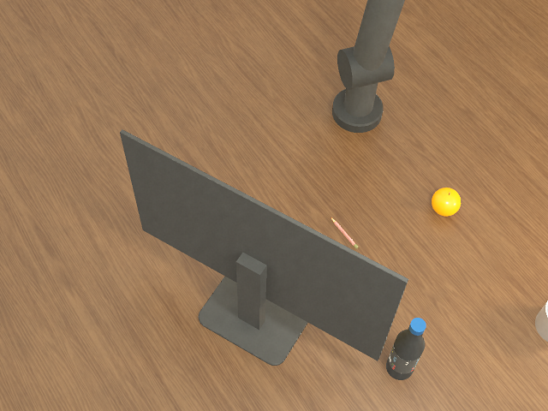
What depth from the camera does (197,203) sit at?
151.3 cm

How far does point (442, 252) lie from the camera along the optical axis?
74.60 inches

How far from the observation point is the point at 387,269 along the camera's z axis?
1325mm

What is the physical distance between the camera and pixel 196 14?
7.493 feet

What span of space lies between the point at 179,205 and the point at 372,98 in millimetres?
675

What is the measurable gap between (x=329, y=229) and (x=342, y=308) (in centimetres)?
42.1

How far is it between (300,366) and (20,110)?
3.271 feet

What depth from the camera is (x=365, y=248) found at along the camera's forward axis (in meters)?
1.895

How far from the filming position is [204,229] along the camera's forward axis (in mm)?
1585

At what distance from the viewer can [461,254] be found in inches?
74.50

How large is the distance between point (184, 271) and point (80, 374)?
324 mm

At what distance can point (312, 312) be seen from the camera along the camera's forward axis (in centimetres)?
160.7

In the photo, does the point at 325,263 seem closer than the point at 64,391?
Yes

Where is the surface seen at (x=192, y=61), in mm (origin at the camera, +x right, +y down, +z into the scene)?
(-224, -395, 2190)

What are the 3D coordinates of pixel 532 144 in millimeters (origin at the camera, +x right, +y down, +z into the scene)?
(667, -158, 2068)

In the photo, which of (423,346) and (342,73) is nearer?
(423,346)

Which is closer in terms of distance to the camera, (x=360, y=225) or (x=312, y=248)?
(x=312, y=248)

